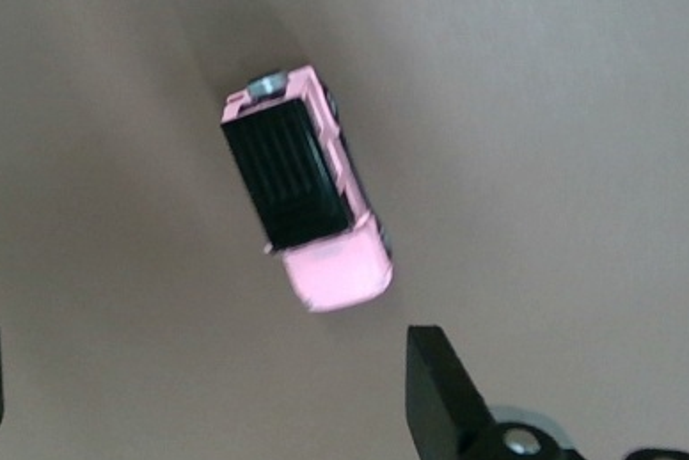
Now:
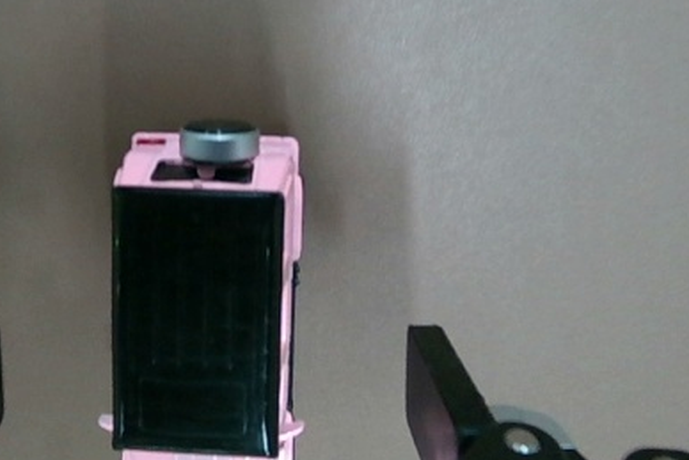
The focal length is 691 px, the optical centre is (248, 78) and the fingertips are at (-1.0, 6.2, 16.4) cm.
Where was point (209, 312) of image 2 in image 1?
[288, 166]
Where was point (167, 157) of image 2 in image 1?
[244, 102]
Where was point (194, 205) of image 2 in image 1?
[259, 117]
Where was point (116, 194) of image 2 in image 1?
[227, 123]
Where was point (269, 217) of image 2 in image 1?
[298, 109]
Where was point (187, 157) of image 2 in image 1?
[253, 97]
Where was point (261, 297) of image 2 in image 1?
[311, 148]
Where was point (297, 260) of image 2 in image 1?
[337, 127]
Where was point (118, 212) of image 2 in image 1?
[232, 131]
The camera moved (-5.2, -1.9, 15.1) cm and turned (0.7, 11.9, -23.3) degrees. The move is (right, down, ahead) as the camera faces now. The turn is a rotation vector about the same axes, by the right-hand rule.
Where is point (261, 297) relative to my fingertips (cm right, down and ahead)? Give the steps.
In image 1: (311, 148)
Lens distortion: small
Corrected for the turn = (311, 148) rotated by (-0.7, -11.9, 23.3) degrees = (136, 147)
Disparity in y = 147 - 297 = -150 px
Pixels from centre = 147 - 78 = 69 px
Depth = (focal length * move down - pixels from centre * move ahead) / disparity = (691 * (-1.9) - 69 * 15.1) / (-150) = (-1312.9 - 1041.9) / (-150) = -2354.8 / (-150) = 15.7 cm
Right of the camera = (x - centre x) * depth / focal length = (261 - 248) * 15.7 / 691 = 0.3 cm
Down from the camera = (y - centre y) * depth / focal length = (297 - 78) * 15.7 / 691 = 5.0 cm
Offset = (right, down, depth) - fingertips = (0.3, 5.0, 15.7) - (-1.0, 6.2, 16.4) = (1.3, -1.2, -0.7) cm
Between the fingers? maybe
